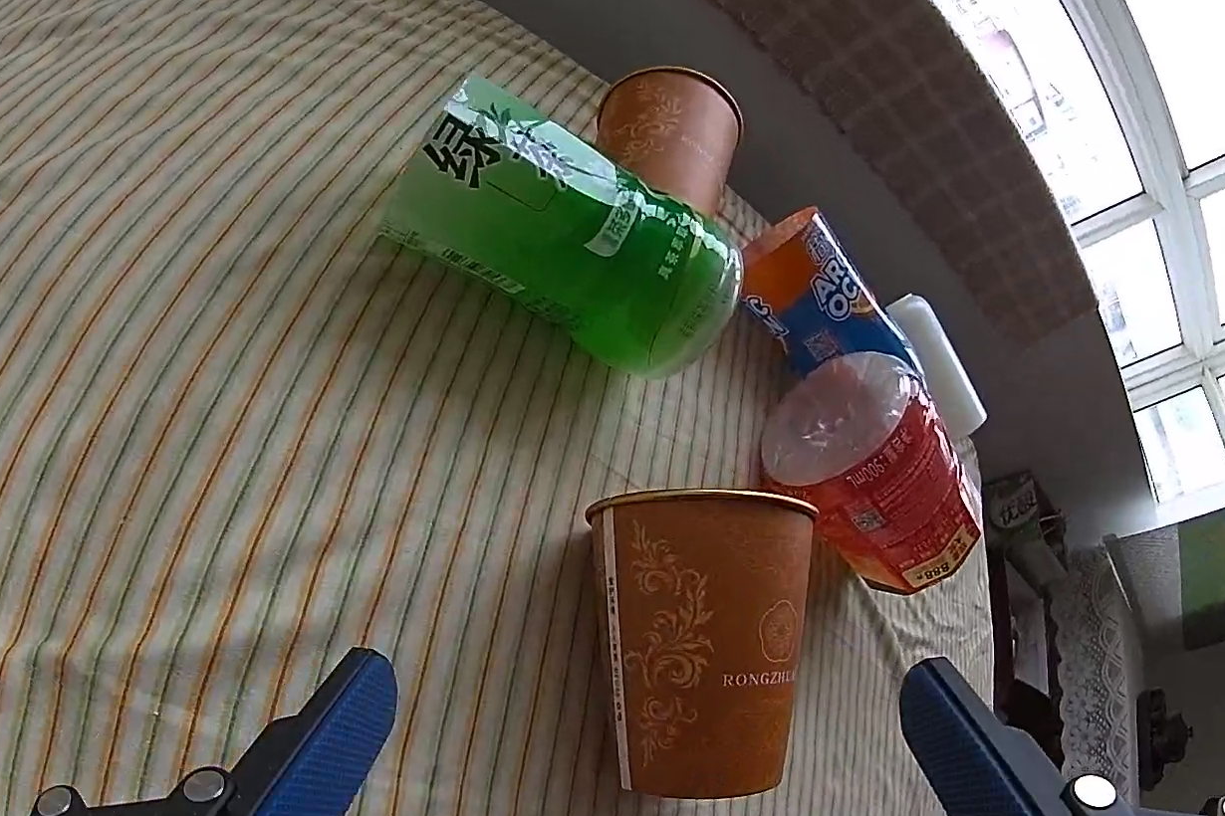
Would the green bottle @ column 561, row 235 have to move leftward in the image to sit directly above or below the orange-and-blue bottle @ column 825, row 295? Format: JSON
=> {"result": "no"}
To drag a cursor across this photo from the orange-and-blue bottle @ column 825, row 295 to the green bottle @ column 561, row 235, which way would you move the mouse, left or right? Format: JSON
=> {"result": "left"}
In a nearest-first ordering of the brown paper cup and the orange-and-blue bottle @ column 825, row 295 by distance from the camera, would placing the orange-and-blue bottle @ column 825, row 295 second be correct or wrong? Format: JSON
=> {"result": "correct"}
